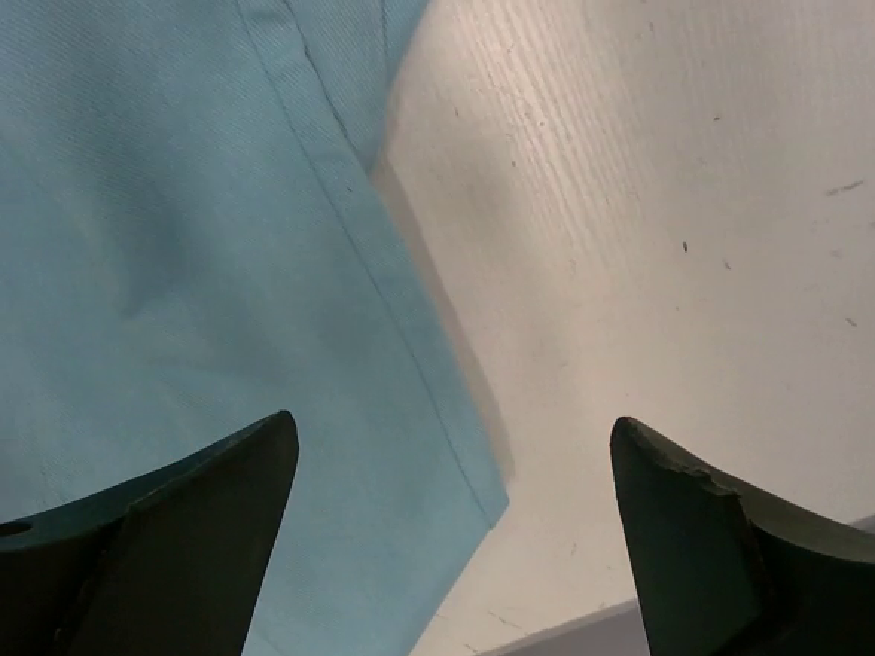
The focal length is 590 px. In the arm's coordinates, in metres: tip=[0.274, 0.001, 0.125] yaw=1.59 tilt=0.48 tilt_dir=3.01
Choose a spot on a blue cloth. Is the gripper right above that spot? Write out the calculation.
Blue cloth: at (206, 271)
Going straight down, the gripper lands at: (443, 297)
Offset right in the image ≈ -0.099 m
Offset up in the image ≈ 0.013 m
Image right, in the arm's axes = (cos(yaw), sin(yaw)) = (cos(1.59), sin(1.59)) = (-0.019, 1.000)
Image up, in the arm's axes = (-sin(yaw), cos(yaw)) = (-1.000, -0.019)
Move = offset right * image right + offset up * image up = -0.099 * (-0.019, 1.000) + 0.013 * (-1.000, -0.019) = (-0.011, -0.099) m
Target = tip + move = (0.274, 0.001) + (-0.011, -0.099) = (0.263, -0.098) m
Distance to move = sqrt((-0.011)^2 + (-0.099)^2) = 0.100 m
Lined up (within 0.02 m)? 0.100 >= 0.02, so no
